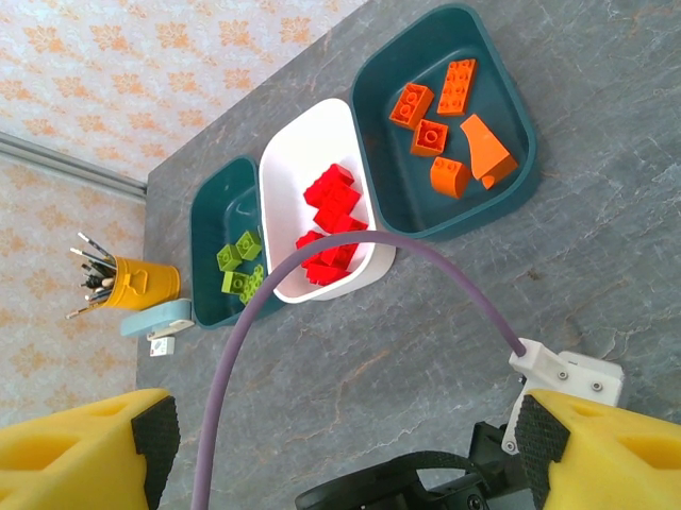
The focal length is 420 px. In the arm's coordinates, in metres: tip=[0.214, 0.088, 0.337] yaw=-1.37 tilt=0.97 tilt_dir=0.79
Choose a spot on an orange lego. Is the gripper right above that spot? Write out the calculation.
Orange lego: at (493, 164)
Spot straight below the gripper: (599, 384)
Error right in the picture ≈ -0.051 m
Error up in the picture ≈ 0.203 m
Picture right, in the arm's axes = (cos(yaw), sin(yaw)) = (cos(-1.37), sin(-1.37)) = (0.199, -0.980)
Picture up, in the arm's axes = (-sin(yaw), cos(yaw)) = (0.980, 0.199)
Move = error right · picture right + error up · picture up = -0.051 · (0.199, -0.980) + 0.203 · (0.980, 0.199) = (0.189, 0.090) m
Target = tip + move = (0.214, 0.088) + (0.189, 0.090) = (0.403, 0.178) m
Length of the move = √(0.189² + 0.090²) = 0.209 m
Lined up (within 0.02 m)? 0.209 ≥ 0.02, so no
